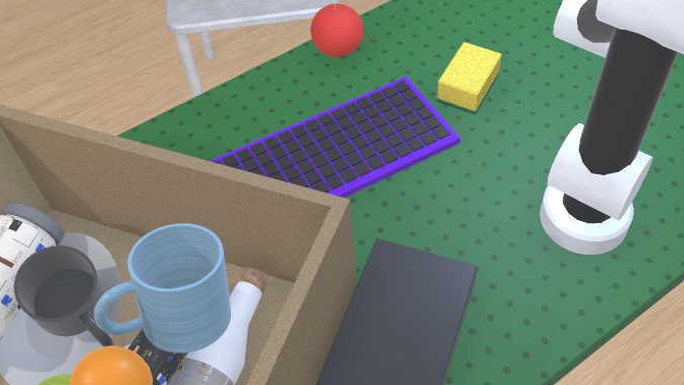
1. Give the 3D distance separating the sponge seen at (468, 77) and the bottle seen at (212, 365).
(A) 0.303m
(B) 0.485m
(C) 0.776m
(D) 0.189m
B
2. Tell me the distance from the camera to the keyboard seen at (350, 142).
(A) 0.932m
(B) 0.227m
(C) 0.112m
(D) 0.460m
A
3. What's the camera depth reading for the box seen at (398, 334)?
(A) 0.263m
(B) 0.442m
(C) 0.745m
C
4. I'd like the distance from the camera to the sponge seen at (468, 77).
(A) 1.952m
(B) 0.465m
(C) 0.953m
C
